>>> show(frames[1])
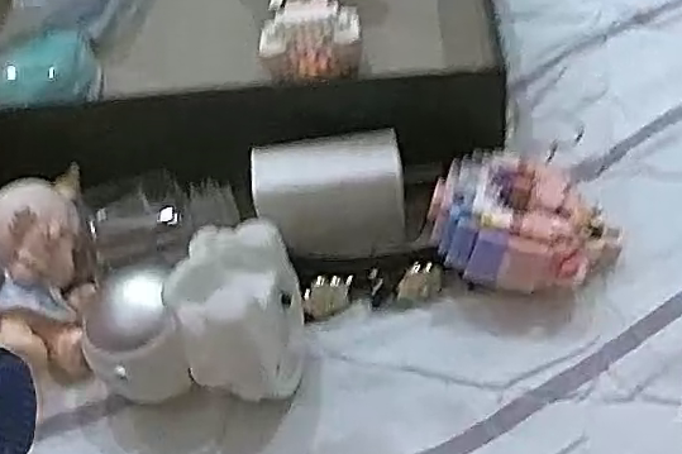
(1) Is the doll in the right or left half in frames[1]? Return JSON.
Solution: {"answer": "left"}
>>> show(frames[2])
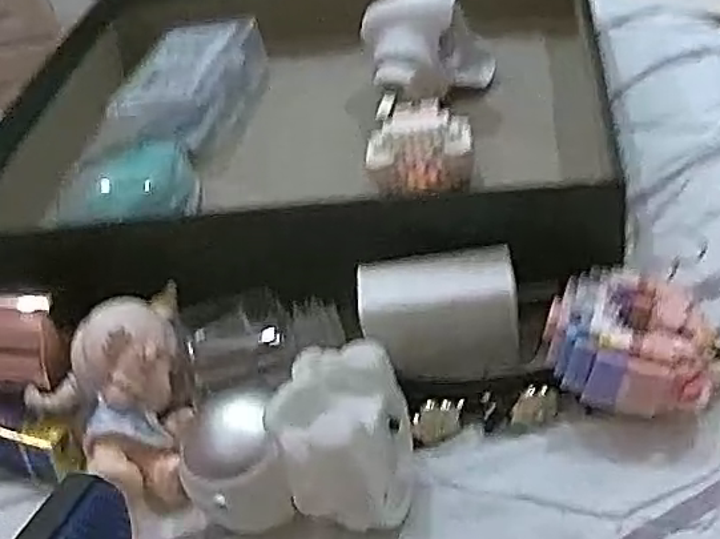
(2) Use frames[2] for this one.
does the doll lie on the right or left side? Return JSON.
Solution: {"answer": "left"}
